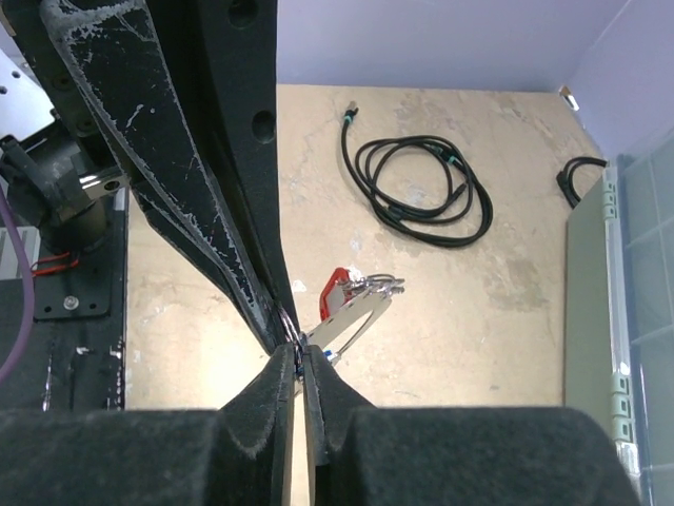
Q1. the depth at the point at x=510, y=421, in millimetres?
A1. 35 mm

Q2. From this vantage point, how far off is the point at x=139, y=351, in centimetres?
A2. 42.5 cm

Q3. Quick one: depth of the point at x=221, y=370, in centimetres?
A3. 43.5 cm

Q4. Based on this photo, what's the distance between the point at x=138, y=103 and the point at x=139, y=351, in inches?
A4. 14.5 in

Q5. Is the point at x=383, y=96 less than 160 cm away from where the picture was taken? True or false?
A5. true

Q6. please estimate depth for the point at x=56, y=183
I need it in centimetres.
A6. 34.9 cm

